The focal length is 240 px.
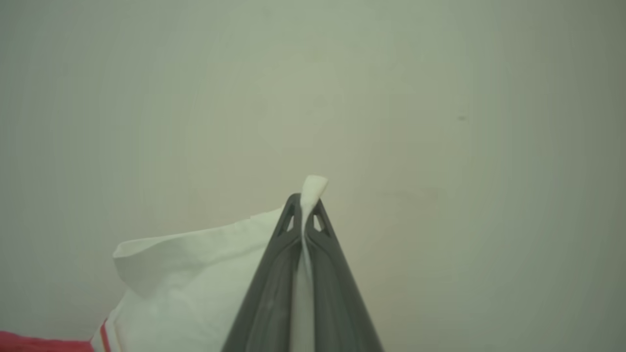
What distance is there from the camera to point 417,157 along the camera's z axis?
0.983 ft

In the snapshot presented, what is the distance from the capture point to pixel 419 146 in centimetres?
29.9
